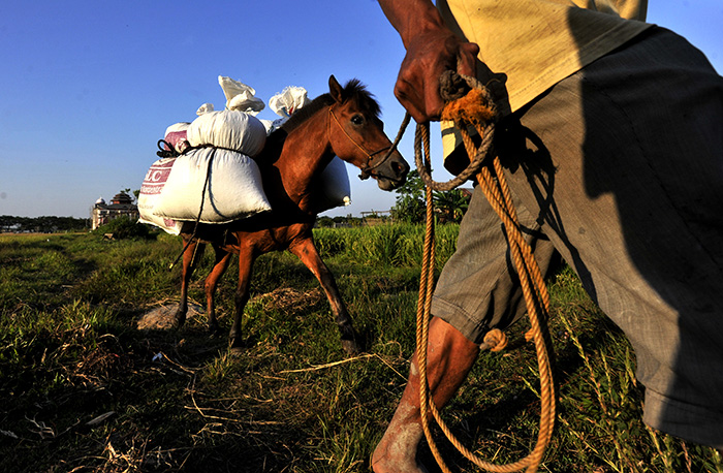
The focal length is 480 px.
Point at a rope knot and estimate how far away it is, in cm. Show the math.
Pixel: (470, 109)
Opposite edges: (442, 112), (495, 107)
Size in pixels = √((495 − 442)² + (112 − 107)²) = 53 px
Physical size ≈ 9.4 cm
Depth = focal length × physical size / size in pixels = 480 × 9.4 / 53 = 85.1 cm
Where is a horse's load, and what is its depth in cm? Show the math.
Pixel: (225, 163)
Opposite edges: (138, 196), (337, 157)
Size in pixels = √((337 − 138)² + (196 − 157)²) = 203 px
Physical size ≈ 94.7 cm
Depth = focal length × physical size / size in pixels = 480 × 94.7 / 203 = 223.9 cm
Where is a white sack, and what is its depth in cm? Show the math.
Pixel: (219, 190)
Opposite edges: (161, 192), (260, 183)
Size in pixels = √((260 − 161)² + (192 − 183)²) = 99 px
Physical size ≈ 45.1 cm
Depth = focal length × physical size / size in pixels = 480 × 45.1 / 99 = 218.7 cm
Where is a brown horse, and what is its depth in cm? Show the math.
Pixel: (296, 199)
Opposite edges: (210, 327), (371, 96)
Size in pixels = √((371 − 210)² + (327 − 96)²) = 282 px
Physical size ≈ 133.1 cm
Depth = focal length × physical size / size in pixels = 480 × 133.1 / 282 = 226.6 cm
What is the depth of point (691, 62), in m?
0.823
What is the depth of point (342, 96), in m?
2.186
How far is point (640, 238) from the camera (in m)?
0.836
